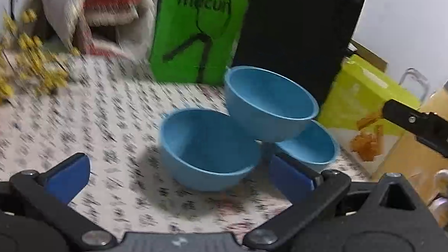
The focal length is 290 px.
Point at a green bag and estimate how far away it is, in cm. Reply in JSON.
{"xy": [203, 4], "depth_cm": 59.8}
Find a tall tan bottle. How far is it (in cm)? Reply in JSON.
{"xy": [408, 157], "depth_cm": 38.5}
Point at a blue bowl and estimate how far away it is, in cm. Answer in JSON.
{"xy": [207, 151], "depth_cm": 47.2}
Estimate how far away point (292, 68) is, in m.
0.644
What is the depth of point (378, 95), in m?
0.506
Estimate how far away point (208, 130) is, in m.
0.474
